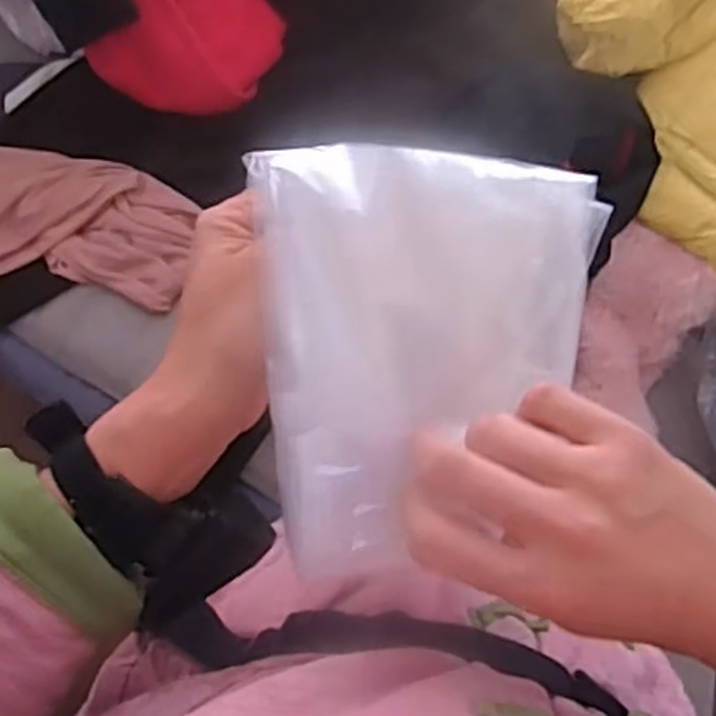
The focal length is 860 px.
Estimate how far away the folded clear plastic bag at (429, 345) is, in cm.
35.6
